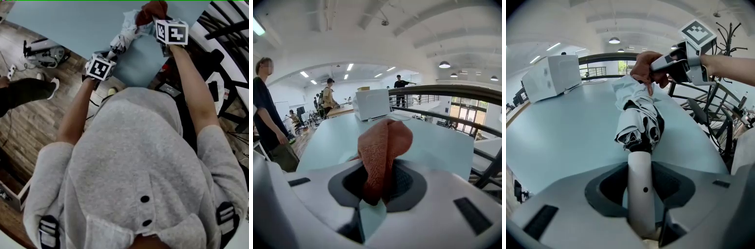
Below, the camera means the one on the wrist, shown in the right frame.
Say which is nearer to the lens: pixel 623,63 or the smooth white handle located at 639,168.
the smooth white handle located at 639,168

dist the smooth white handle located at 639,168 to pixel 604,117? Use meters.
around 0.172 m

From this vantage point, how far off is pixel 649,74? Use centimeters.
around 20.6 cm

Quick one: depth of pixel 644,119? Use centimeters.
around 10.8 cm

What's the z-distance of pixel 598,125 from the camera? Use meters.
around 0.187 m

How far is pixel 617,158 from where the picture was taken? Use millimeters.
around 123 mm

